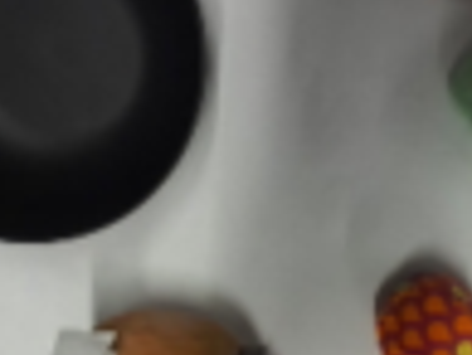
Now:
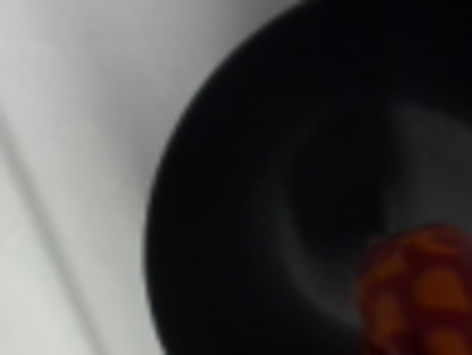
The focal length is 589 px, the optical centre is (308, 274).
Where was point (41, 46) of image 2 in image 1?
out of view
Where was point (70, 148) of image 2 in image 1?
out of view
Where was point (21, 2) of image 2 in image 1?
out of view
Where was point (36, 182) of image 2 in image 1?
out of view
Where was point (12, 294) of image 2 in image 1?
out of view
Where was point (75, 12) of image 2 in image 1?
out of view
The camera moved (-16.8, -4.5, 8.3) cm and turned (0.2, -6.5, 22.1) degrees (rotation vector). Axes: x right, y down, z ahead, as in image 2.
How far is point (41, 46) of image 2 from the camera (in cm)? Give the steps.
Match in image 1: out of view, so can't triangulate
Depth ≈ 22.3 cm
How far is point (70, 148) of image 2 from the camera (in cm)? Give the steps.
Match in image 1: out of view, so can't triangulate
Depth ≈ 23.4 cm
